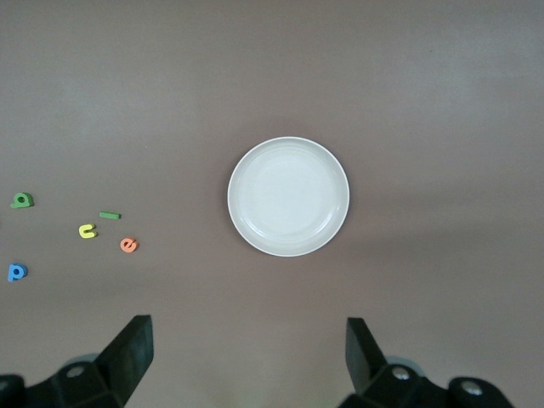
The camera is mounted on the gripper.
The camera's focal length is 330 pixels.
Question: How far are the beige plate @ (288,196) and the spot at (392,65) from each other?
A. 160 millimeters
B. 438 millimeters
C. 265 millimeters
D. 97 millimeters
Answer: C. 265 millimeters

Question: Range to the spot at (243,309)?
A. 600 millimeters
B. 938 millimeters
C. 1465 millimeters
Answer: A. 600 millimeters

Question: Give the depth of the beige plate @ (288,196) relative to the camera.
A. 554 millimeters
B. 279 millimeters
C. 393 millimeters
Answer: A. 554 millimeters

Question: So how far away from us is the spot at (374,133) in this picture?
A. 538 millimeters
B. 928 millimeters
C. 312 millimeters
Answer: A. 538 millimeters

